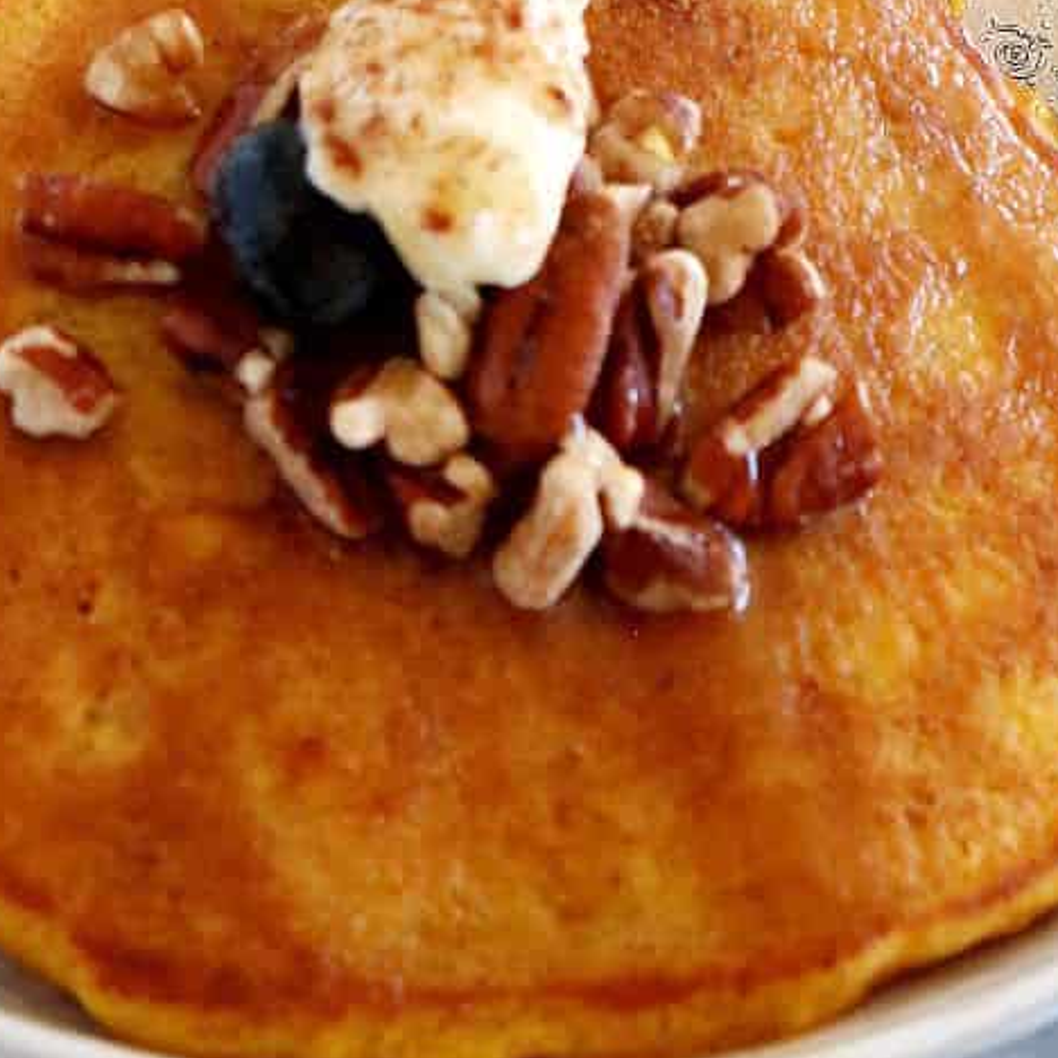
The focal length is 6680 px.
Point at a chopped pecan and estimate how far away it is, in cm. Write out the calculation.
Position in the image: (550, 328)
Edge pixels: (496, 455), (611, 191)
Size in the image = √((611 - 496)² + (455 - 191)²) = 288 px
Real size ≈ 2.5 cm
Depth = focal length × real size / size in the image = 6680 × 2.5 / 288 = 58.0 cm
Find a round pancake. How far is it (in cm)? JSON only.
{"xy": [383, 679], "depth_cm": 58.7}
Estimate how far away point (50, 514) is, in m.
0.597
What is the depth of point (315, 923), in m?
0.577
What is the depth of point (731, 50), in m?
0.624
